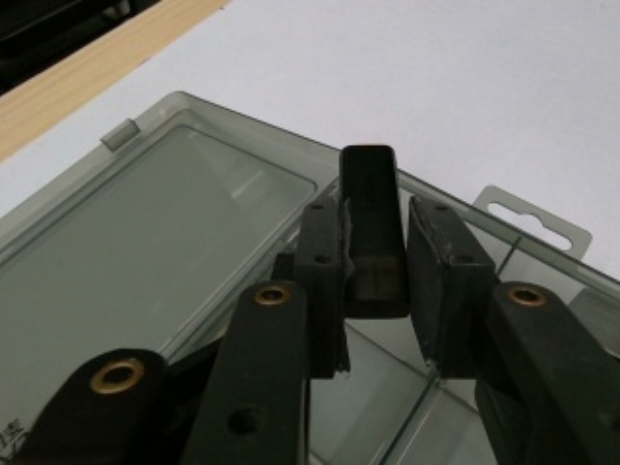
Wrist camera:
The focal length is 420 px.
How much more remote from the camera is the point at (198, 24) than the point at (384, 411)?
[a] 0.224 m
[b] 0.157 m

b

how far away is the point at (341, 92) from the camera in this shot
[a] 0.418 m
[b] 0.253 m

b

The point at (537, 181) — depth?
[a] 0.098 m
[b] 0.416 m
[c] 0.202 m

c

